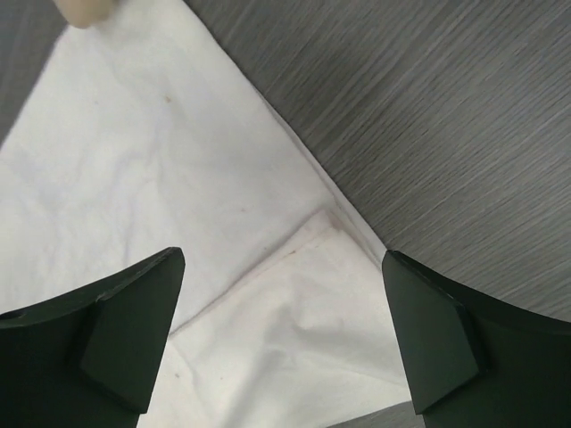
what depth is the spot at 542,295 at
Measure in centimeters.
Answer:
20.0 centimeters
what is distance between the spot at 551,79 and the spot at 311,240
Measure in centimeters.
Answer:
15.2 centimeters
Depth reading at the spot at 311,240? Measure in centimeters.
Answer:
23.1 centimeters
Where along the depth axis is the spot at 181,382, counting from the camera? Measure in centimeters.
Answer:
32.2 centimeters
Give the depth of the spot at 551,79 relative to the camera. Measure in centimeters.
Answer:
16.5 centimeters
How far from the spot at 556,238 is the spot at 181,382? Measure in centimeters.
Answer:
31.3 centimeters
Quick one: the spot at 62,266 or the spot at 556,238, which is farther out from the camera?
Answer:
The spot at 62,266
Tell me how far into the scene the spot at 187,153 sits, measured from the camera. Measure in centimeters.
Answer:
23.8 centimeters
